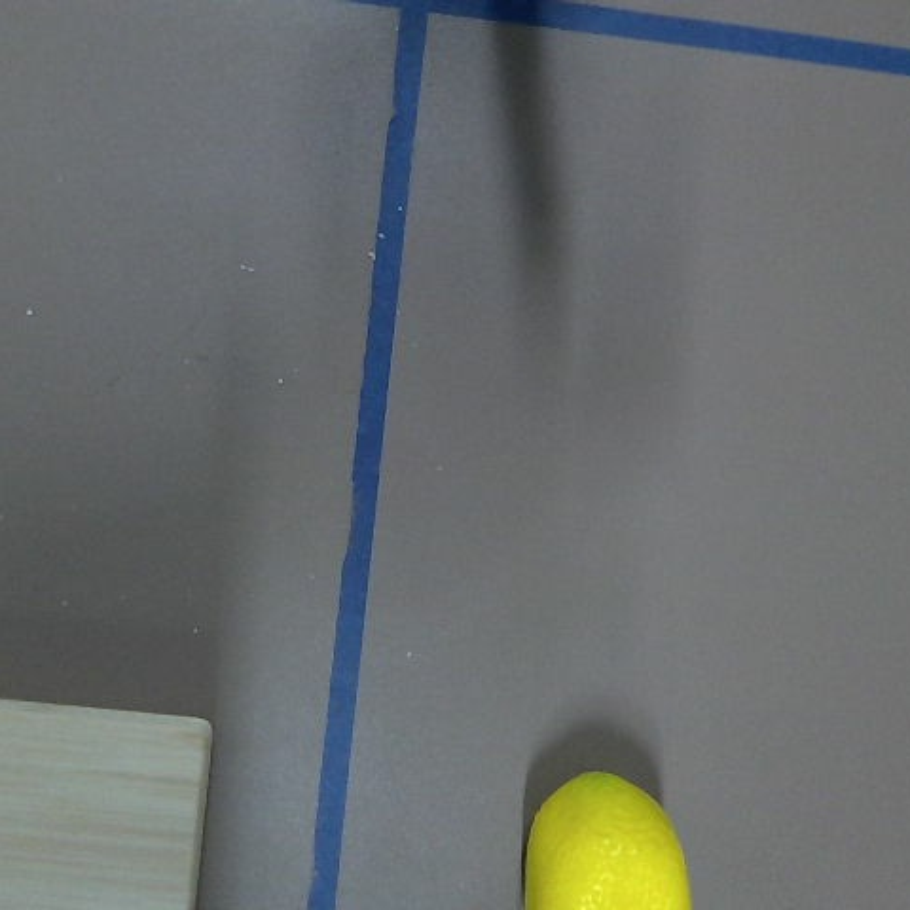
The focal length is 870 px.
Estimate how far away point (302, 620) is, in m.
0.316
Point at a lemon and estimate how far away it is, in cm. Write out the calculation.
Pixel: (603, 852)
Endpoints: (529, 840), (677, 840)
Size in pixels = 677 − 529 = 148 px
True size ≈ 4.9 cm
Depth = focal length × true size / size in pixels = 870 × 4.9 / 148 = 28.8 cm
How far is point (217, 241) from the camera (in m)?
0.314
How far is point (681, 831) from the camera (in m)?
0.324
